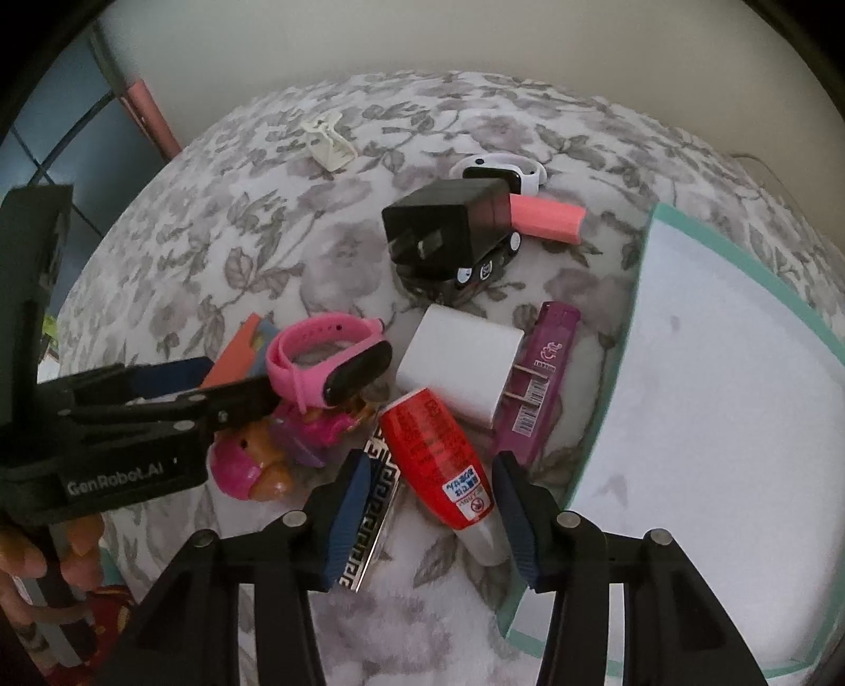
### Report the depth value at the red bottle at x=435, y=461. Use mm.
109 mm from the camera.

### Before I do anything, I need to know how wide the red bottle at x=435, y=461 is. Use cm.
About 2.5 cm across.

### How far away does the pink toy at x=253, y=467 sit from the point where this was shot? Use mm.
119 mm from the camera.

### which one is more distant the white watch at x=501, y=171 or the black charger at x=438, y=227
the white watch

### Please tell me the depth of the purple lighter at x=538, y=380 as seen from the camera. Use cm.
Approximately 13.6 cm.

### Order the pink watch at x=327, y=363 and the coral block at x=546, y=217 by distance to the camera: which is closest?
Pretty sure it's the pink watch.

